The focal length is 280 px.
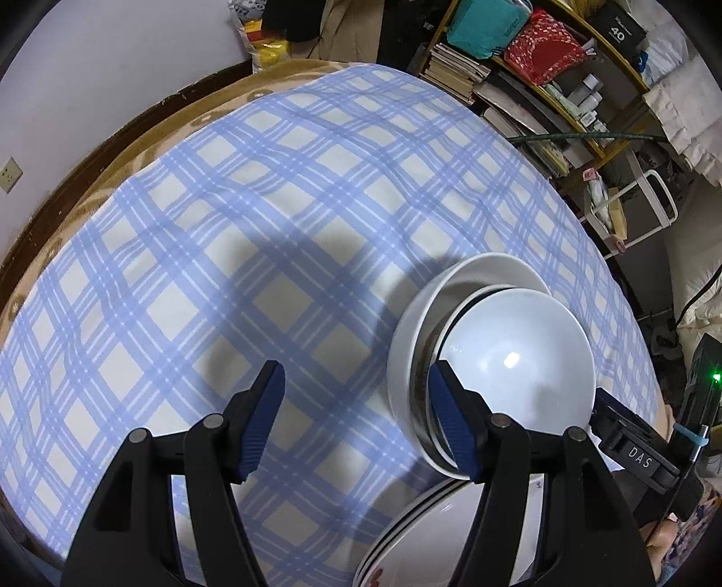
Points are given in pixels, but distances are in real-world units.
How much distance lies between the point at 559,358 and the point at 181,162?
0.335 m

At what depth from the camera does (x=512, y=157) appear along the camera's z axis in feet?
0.998

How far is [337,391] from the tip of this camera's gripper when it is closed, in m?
0.043

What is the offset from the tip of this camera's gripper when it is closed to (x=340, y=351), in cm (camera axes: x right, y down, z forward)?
(-1.0, 0.0, 4.0)

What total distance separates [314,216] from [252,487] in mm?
190

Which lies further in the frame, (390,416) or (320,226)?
(320,226)

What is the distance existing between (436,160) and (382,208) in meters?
0.105

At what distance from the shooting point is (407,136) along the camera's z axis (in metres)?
0.252

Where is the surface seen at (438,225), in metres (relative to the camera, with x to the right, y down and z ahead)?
(0.068, -0.057, 0.222)

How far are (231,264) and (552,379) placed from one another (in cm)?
22.5

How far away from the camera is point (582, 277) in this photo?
0.270 metres

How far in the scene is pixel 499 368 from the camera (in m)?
0.150

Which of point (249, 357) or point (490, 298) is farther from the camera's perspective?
point (249, 357)

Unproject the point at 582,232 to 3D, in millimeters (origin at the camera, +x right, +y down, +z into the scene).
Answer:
(345, -94, 317)

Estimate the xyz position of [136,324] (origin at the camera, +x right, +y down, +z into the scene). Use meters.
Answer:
(-0.148, 0.020, 0.142)

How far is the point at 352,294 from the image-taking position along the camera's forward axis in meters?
0.182

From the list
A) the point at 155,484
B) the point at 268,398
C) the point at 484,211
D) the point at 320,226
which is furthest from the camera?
the point at 484,211

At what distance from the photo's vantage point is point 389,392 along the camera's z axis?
0.443 ft

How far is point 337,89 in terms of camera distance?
0.273 meters

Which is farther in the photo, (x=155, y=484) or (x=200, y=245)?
(x=200, y=245)

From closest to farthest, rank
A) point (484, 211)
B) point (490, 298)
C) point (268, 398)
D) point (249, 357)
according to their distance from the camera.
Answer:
point (268, 398), point (490, 298), point (249, 357), point (484, 211)

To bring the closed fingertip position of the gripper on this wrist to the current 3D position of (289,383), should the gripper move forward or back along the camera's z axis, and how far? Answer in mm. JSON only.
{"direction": "forward", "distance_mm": 29}

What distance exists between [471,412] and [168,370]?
0.169 meters

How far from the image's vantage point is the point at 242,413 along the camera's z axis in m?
0.076

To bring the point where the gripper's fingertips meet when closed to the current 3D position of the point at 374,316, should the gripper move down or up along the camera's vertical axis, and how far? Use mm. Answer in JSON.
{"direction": "up", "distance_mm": 20}

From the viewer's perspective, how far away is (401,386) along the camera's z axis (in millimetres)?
123

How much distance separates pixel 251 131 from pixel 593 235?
1.337 m
